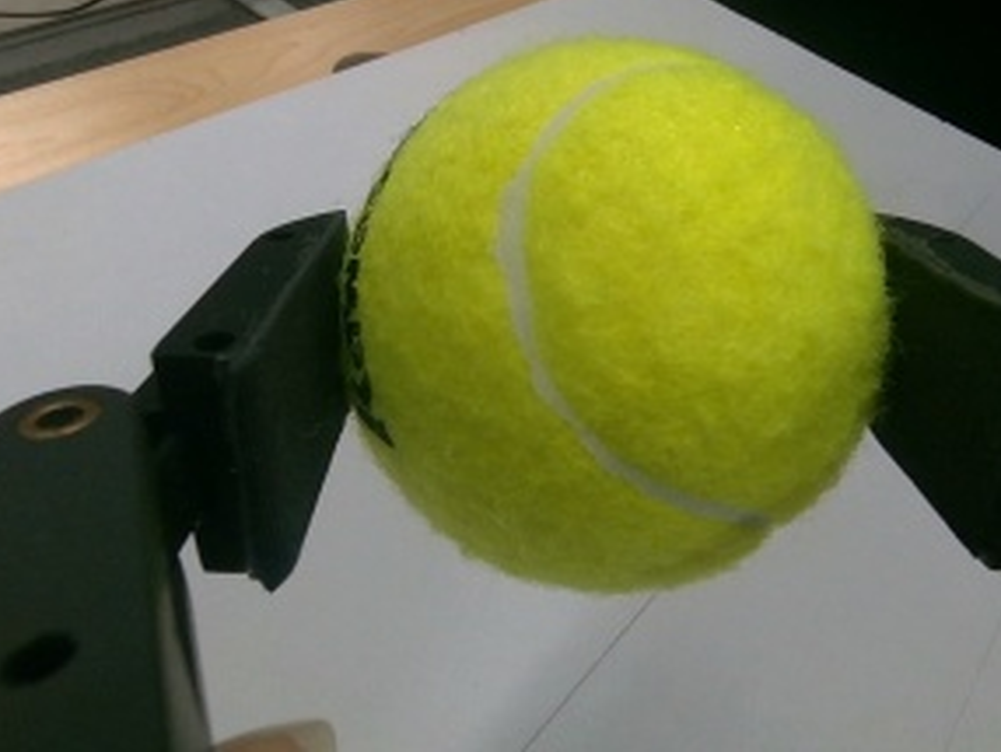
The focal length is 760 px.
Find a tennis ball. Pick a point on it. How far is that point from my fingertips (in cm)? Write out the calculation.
Where the fingertips would meet: at (586, 299), depth ≈ 10.8 cm
Tennis ball: at (617, 306), depth ≈ 7.8 cm
Forward = object depth - fingertip depth = 7.8 - 10.8 = -3.0 cm
Right of the fingertips ≈ 0.2 cm
Down from the fingertips ≈ 0.2 cm
Distance = sqrt(forward^2 + right^2 + down^2) = sqrt((-3.0)^2 + 0.2^2 + 0.2^2) = 3.0 cm
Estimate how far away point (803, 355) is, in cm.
8.2
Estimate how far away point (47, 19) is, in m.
1.630
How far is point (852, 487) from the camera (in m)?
0.286
